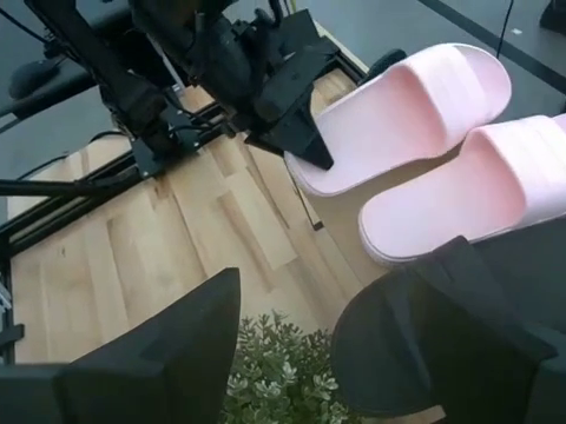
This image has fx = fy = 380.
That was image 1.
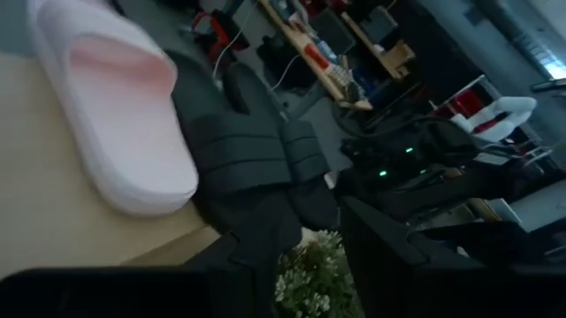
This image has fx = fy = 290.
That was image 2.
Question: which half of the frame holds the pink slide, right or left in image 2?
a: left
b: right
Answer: a

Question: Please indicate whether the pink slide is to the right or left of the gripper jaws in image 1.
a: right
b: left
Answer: a

